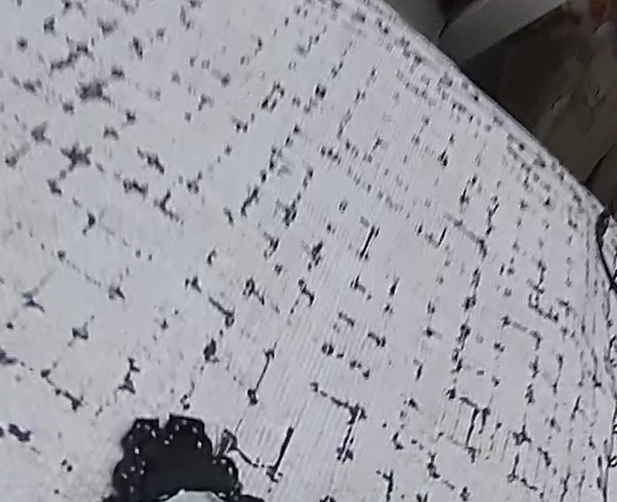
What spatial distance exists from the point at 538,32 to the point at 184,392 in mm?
671

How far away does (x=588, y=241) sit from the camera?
1.542 feet

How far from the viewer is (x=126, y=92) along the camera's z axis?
29.4 centimetres

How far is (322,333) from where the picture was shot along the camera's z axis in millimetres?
279

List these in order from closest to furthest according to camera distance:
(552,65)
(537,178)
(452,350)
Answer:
1. (452,350)
2. (537,178)
3. (552,65)

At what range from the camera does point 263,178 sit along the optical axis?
1.027 ft

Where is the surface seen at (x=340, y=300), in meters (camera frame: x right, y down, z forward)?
(0.014, 0.020, 0.298)

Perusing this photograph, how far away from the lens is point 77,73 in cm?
28.4

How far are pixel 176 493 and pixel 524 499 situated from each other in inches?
6.86

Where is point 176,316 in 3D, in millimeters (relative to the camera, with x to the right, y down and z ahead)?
(-45, 22, 241)

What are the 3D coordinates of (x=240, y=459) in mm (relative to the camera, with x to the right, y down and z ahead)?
(-21, 67, 222)

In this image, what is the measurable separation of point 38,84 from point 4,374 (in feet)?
0.43

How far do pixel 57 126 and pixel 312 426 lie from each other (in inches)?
5.85

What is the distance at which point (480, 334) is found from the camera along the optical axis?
0.34 meters

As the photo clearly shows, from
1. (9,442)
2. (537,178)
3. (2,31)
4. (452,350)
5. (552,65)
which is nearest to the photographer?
(9,442)

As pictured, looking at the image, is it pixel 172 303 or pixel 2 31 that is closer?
pixel 172 303

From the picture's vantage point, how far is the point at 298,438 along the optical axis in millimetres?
241

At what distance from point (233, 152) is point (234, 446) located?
0.454 feet

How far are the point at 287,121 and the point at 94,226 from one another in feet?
0.45

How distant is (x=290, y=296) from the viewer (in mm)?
281

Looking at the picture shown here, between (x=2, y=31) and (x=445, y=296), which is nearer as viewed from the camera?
(x=2, y=31)

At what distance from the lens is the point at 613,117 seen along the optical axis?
0.81 m
